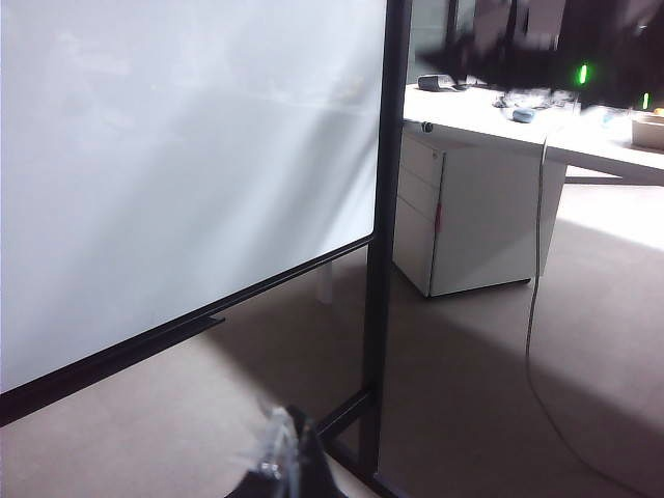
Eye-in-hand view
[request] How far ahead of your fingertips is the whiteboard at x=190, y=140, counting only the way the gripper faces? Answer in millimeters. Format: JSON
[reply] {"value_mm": 403}
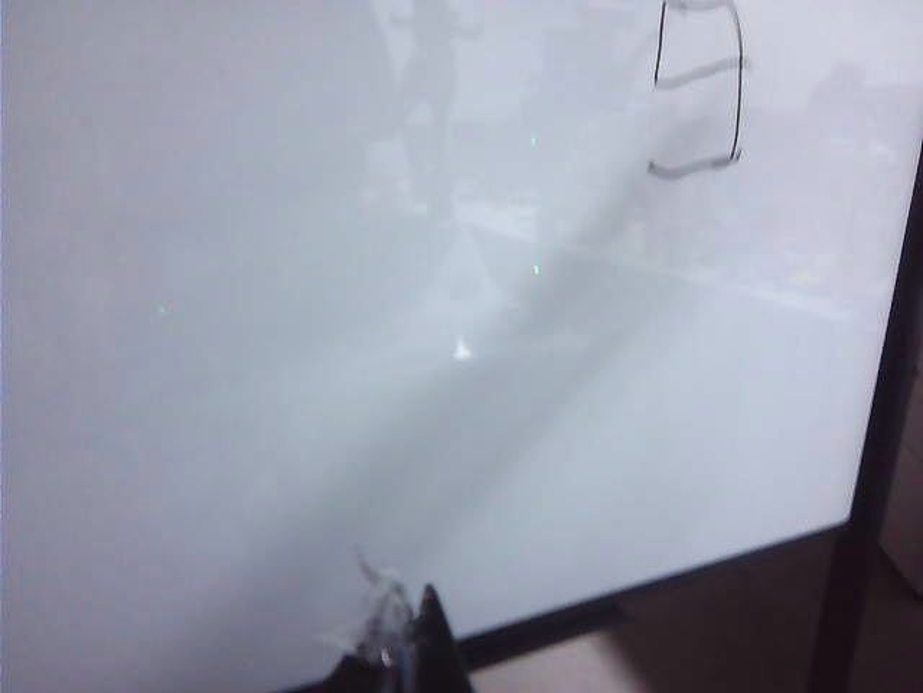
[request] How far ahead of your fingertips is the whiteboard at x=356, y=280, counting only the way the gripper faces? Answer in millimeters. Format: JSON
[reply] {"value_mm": 332}
